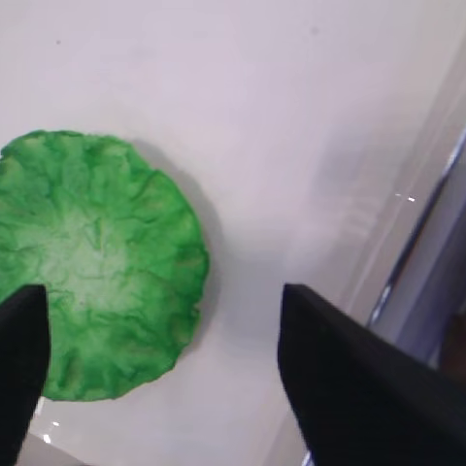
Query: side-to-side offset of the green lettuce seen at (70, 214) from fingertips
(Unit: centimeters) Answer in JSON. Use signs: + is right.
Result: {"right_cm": -4.1}
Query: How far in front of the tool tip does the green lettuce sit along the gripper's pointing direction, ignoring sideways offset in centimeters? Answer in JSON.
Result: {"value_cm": 9.1}
